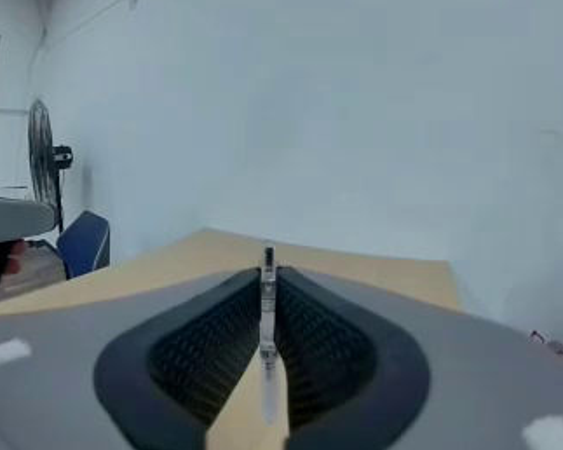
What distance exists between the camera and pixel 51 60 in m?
1.626

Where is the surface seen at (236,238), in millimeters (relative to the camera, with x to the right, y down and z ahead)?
(-185, 57, 1102)

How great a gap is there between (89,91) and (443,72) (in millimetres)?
2053

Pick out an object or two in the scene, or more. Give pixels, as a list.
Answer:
- pen (269, 313)

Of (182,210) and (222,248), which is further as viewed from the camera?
(182,210)

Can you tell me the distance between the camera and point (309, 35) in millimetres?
773

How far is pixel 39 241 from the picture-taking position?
228.0 cm

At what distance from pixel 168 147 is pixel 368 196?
954 millimetres

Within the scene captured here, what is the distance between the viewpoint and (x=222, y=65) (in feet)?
3.110

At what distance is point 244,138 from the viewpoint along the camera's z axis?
3.292ft

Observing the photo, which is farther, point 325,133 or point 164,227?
point 164,227

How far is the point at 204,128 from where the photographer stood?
107.1 centimetres

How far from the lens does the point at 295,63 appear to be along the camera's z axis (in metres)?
0.827

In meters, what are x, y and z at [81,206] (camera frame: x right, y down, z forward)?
(-1.535, -0.055, 1.766)

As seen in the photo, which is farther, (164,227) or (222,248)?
(164,227)

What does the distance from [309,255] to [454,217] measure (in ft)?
1.630

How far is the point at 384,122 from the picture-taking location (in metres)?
0.779

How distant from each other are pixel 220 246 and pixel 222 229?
0.180m
